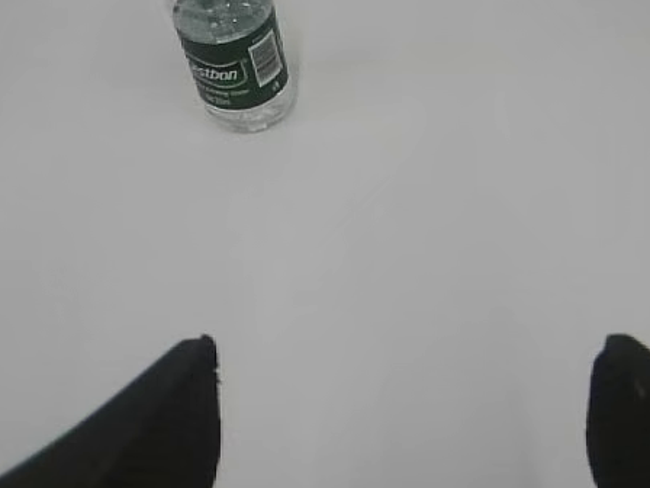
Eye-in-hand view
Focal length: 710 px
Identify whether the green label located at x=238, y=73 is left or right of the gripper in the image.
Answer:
I'd say left.
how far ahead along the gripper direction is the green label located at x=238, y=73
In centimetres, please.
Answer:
Approximately 31.6 centimetres.
